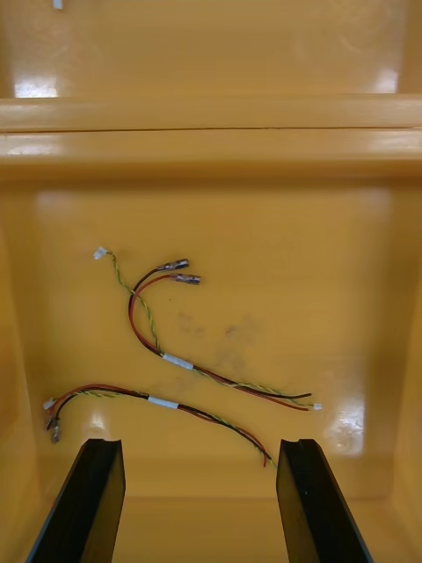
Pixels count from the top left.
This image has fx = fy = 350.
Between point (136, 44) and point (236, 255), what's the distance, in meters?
0.149m
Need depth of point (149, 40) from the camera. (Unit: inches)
8.5in
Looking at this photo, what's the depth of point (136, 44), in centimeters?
21.6cm
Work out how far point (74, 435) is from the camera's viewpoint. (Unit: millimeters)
282mm
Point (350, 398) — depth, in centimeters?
27.3cm
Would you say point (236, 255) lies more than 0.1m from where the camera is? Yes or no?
Yes
